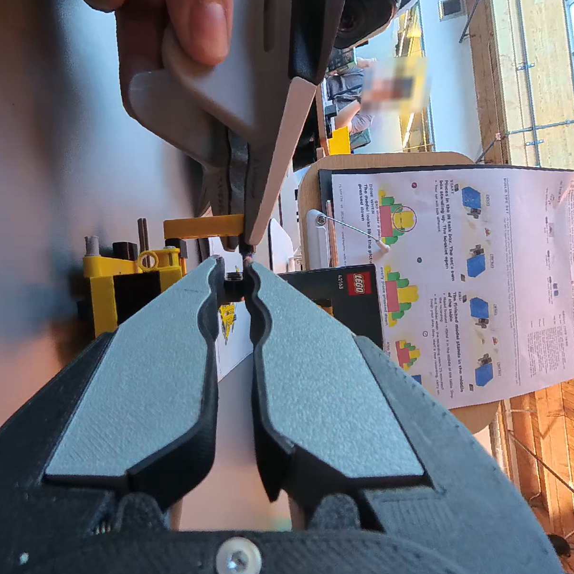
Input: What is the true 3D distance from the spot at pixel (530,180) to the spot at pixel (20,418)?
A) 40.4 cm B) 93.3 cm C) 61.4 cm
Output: C
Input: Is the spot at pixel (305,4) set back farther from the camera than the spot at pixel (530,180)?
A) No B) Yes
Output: A
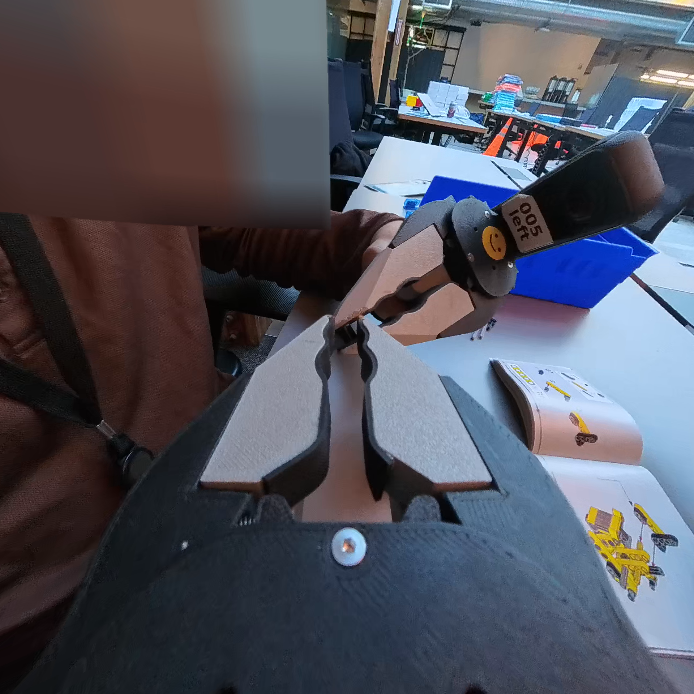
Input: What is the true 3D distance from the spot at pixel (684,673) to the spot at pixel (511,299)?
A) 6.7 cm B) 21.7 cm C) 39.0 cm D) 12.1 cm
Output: C
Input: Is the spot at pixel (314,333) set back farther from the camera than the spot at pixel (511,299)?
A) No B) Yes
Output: A
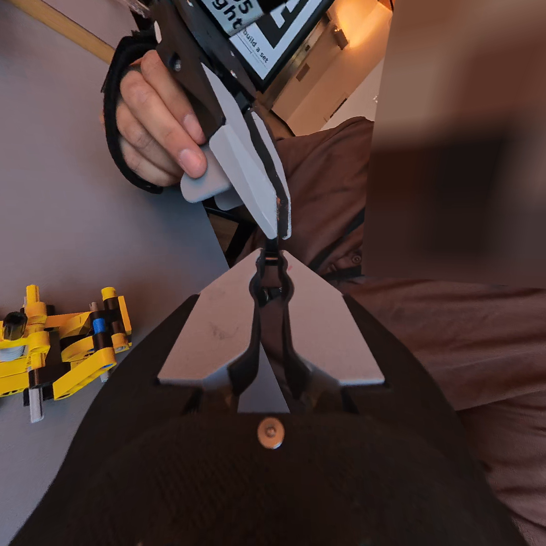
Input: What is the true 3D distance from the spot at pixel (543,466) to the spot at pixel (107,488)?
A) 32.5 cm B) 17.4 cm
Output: A
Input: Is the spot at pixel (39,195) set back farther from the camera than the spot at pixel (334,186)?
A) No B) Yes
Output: A
